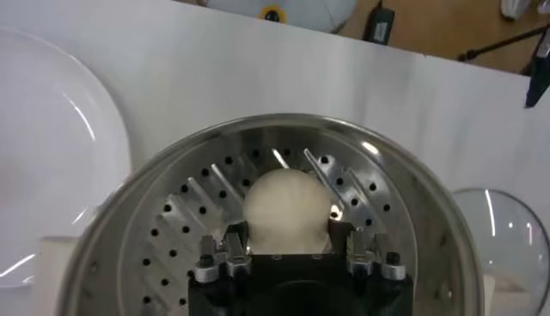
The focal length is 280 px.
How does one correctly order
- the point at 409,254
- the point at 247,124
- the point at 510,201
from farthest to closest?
the point at 510,201 → the point at 409,254 → the point at 247,124

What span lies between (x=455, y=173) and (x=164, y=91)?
44.4cm

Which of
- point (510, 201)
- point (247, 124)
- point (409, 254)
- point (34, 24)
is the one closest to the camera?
point (247, 124)

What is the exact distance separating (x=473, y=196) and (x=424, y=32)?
0.982 m

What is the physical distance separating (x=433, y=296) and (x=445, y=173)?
0.239 metres

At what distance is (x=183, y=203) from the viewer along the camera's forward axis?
24.7 centimetres

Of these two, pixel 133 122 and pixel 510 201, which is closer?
pixel 133 122

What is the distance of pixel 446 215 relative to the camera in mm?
204

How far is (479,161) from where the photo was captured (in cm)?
43.8

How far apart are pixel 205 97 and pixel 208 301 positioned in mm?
301

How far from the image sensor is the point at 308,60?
1.283ft

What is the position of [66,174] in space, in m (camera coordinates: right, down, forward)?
(-0.274, 0.015, 0.364)

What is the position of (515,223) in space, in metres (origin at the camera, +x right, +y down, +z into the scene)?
(0.385, 0.098, 0.453)

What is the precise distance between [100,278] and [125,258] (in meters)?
0.031

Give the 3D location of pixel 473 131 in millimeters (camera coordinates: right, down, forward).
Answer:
(304, -49, 433)

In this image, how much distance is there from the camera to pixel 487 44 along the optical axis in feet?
3.994

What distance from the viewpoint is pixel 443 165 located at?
1.417ft

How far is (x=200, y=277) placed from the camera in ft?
0.465

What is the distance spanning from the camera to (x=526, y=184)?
448mm

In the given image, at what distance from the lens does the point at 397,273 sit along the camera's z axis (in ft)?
0.472

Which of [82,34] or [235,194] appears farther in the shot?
[82,34]

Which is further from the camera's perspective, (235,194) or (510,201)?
(510,201)

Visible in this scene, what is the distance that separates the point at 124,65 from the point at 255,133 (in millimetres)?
239
